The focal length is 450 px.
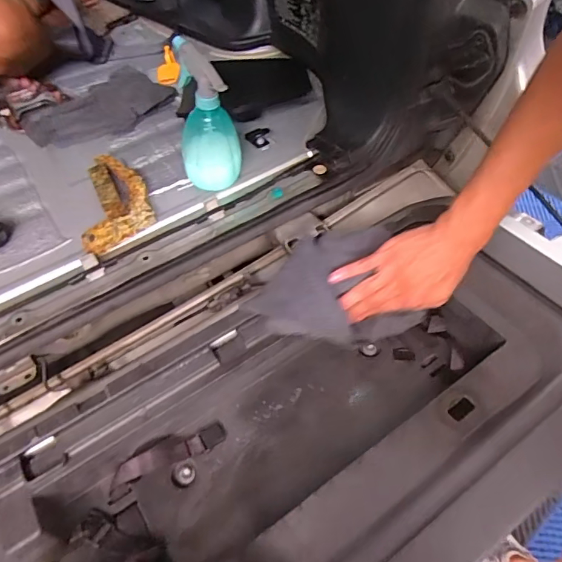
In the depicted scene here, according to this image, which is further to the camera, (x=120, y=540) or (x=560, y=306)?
(x=560, y=306)

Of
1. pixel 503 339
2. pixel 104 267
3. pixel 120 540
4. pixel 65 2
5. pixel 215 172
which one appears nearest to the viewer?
pixel 120 540

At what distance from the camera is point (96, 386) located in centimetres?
48.6

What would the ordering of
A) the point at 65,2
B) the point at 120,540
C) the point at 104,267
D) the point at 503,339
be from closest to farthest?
the point at 120,540, the point at 503,339, the point at 104,267, the point at 65,2

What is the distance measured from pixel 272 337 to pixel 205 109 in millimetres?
312

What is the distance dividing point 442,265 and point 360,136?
0.941 feet

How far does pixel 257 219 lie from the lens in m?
0.630

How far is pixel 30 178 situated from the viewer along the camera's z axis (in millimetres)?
706

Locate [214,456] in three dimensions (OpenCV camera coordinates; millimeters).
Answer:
(-73, 191, 487)

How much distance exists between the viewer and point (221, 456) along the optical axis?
1.597ft

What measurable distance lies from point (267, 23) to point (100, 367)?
0.725 m

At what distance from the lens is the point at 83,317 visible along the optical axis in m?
0.531

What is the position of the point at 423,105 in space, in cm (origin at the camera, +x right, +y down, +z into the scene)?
(21.3, -26.3, 66.9)

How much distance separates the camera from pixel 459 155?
69.9 cm

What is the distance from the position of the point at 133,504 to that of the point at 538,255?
0.549 meters

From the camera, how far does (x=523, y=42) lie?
0.548 metres

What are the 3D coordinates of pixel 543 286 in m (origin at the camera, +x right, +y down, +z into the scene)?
(0.311, 0.006, 0.529)

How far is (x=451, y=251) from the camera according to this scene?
1.632 ft

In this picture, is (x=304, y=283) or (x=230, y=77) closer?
(x=304, y=283)

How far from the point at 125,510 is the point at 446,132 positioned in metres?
0.672

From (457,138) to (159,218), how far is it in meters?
0.467

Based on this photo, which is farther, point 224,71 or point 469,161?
point 224,71

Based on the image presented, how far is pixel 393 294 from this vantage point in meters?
0.523
